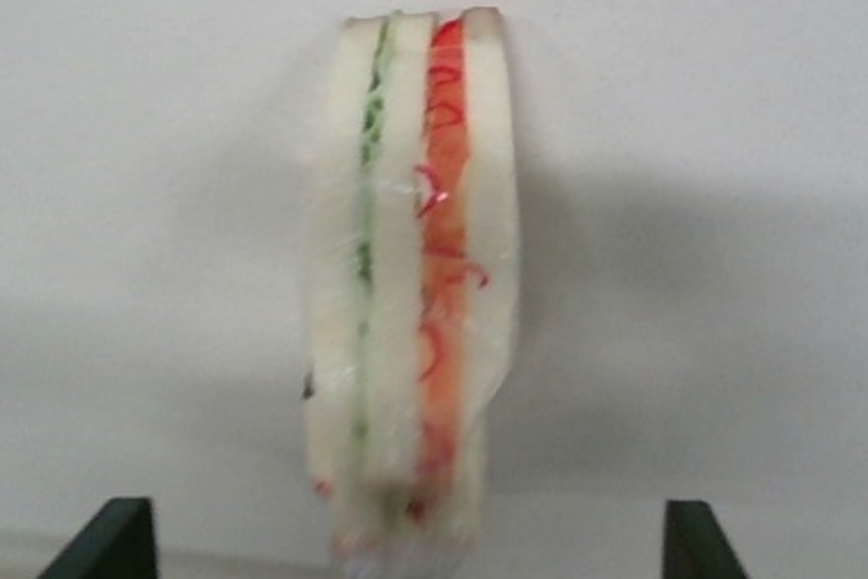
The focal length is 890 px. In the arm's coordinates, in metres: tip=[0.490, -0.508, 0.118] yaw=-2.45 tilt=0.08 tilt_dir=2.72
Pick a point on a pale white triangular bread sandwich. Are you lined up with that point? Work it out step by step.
Pale white triangular bread sandwich: pixel (412, 290)
Spot straight below the gripper: (422, 435)
Offset right in the image ≈ -0.002 m
Offset up in the image ≈ 0.029 m
Image right, in the arm's axes = (cos(yaw), sin(yaw)) = (cos(-2.45), sin(-2.45)) = (-0.770, -0.638)
Image up, in the arm's axes = (-sin(yaw), cos(yaw)) = (0.638, -0.770)
Move = offset right * image right + offset up * image up = -0.002 * (-0.770, -0.638) + 0.029 * (0.638, -0.770) = (0.020, -0.021) m
New position = tip + move = (0.490, -0.508) + (0.020, -0.021) = (0.510, -0.529) m
Length of the move = sqrt(0.020^2 + (-0.021)^2) = 0.029 m
Lined up (within 0.02 m)? 0.029 >= 0.02, so no
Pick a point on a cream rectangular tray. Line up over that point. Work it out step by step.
Cream rectangular tray: pixel (843, 127)
Spot straight below the gripper: (422, 435)
Offset right in the image ≈ 0.128 m
Offset up in the image ≈ 0.055 m
Image right, in the arm's axes = (cos(yaw), sin(yaw)) = (cos(-2.45), sin(-2.45)) = (-0.770, -0.638)
Image up, in the arm's axes = (-sin(yaw), cos(yaw)) = (0.638, -0.770)
Move = offset right * image right + offset up * image up = 0.128 * (-0.770, -0.638) + 0.055 * (0.638, -0.770) = (-0.063, -0.124) m
New position = tip + move = (0.490, -0.508) + (-0.063, -0.124) = (0.427, -0.632) m
Length of the move = sqrt((-0.063)^2 + (-0.124)^2) = 0.139 m
Lined up to begin with (within 0.02 m)? 0.139 >= 0.02, so no
